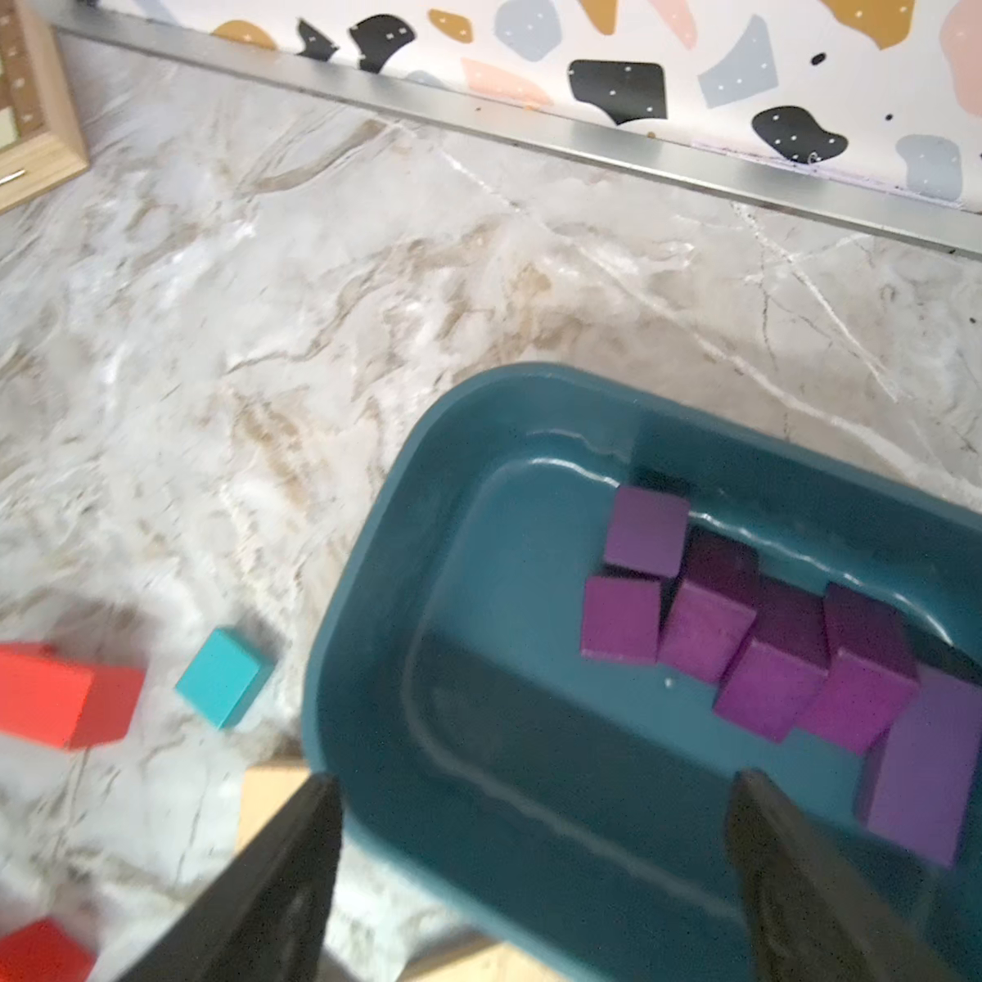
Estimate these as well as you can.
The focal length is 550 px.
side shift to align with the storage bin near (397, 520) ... Left: 5.3 centimeters.
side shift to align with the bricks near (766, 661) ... Right: 8.4 centimeters.
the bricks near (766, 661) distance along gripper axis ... 9.4 centimeters.
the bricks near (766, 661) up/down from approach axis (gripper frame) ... Down: 5.7 centimeters.
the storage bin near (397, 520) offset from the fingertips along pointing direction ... 11.5 centimeters.
